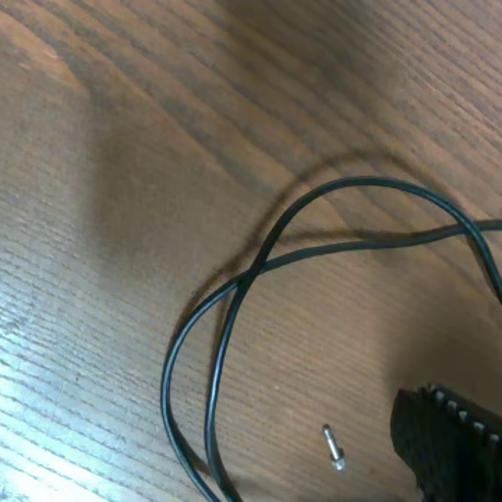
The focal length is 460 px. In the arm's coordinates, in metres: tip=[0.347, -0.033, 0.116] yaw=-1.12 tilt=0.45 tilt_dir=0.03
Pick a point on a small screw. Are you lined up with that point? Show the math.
Small screw: at (336, 453)
Going straight down, the gripper lands at: (138, 309)
Offset right in the picture ≈ 0.105 m
Offset up in the picture ≈ -0.081 m
Picture right, in the arm's axes = (cos(yaw), sin(yaw)) = (cos(-1.12), sin(-1.12)) = (0.436, -0.900)
Picture up, in the arm's axes = (-sin(yaw), cos(yaw)) = (0.900, 0.436)
Move = offset right * picture right + offset up * picture up = 0.105 * (0.436, -0.900) + (-0.081) * (0.900, 0.436) = (-0.027, -0.130) m
Goal = tip + move = (0.347, -0.033) + (-0.027, -0.130) = (0.320, -0.163) m
Distance to move = sqrt((-0.027)^2 + (-0.130)^2) = 0.133 m
Lined up (within 0.02 m)? 0.133 >= 0.02, so no
